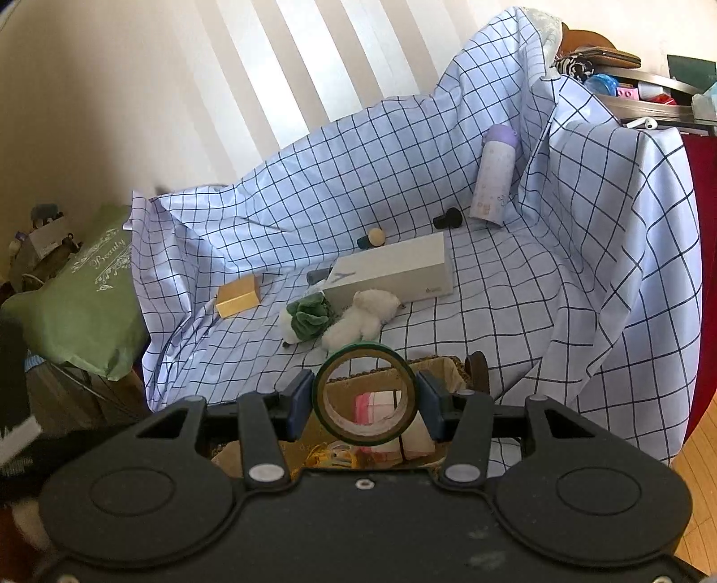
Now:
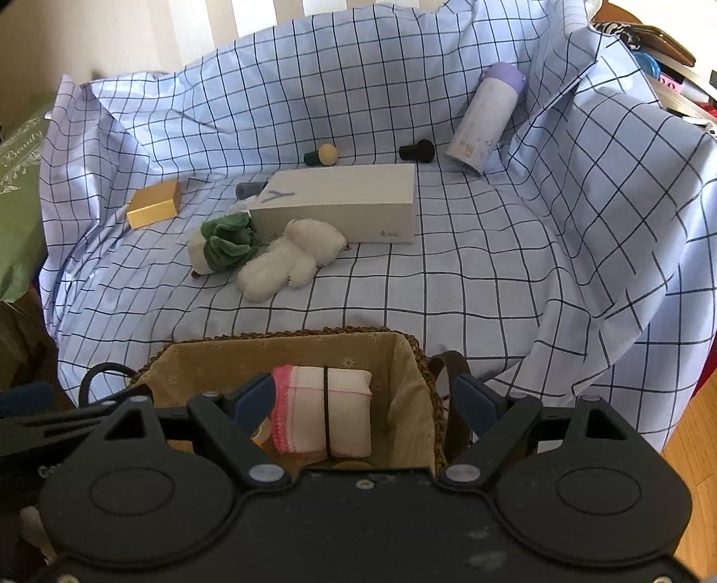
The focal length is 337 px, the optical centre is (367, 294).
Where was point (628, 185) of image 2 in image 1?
[600, 199]
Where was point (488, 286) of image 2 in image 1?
[512, 311]
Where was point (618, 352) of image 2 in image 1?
[616, 333]
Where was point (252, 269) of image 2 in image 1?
[332, 332]
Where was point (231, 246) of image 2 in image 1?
[313, 317]
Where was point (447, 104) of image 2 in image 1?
[462, 173]
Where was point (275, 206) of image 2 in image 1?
[342, 284]
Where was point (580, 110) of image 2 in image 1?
[555, 151]
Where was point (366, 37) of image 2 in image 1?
[383, 131]
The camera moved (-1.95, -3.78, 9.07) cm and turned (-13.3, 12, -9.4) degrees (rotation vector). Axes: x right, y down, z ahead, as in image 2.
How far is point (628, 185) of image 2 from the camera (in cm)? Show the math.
Match in image 1: (600, 199)
Lens distortion: too large to triangulate
Estimated depth ≈ 20.9 cm
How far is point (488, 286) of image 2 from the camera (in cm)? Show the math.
Match in image 1: (512, 311)
Lens distortion: too large to triangulate
Estimated depth ≈ 28.1 cm
